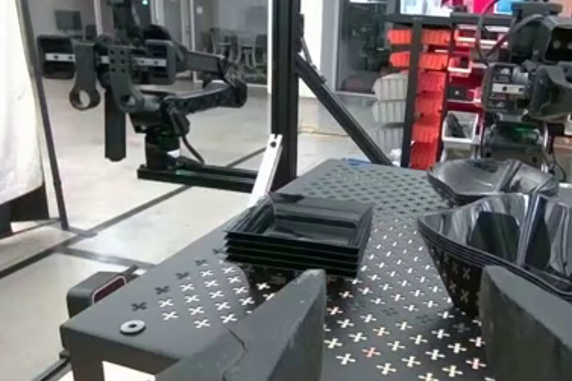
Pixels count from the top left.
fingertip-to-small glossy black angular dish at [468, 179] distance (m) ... 0.344
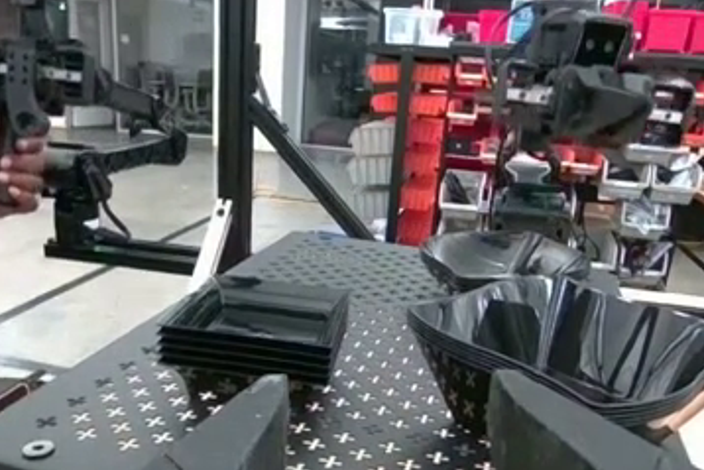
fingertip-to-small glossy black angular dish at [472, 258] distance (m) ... 0.344
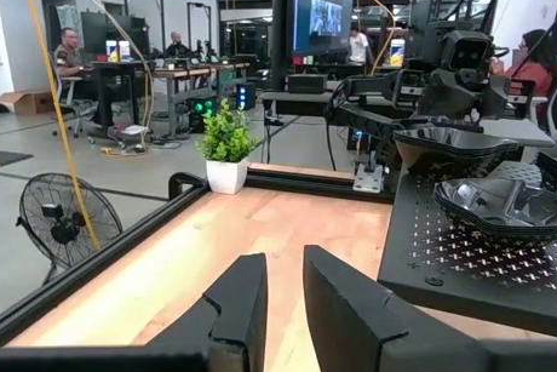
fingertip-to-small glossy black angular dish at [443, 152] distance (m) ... 0.324
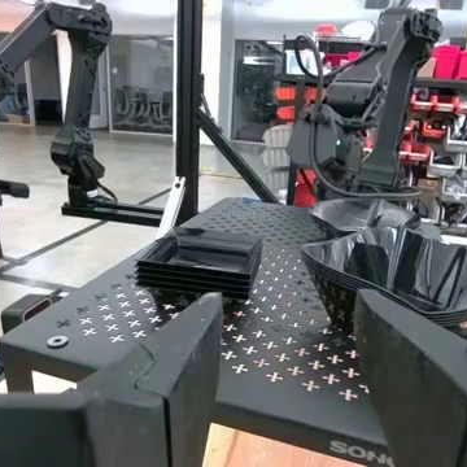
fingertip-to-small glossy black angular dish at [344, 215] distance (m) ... 0.343
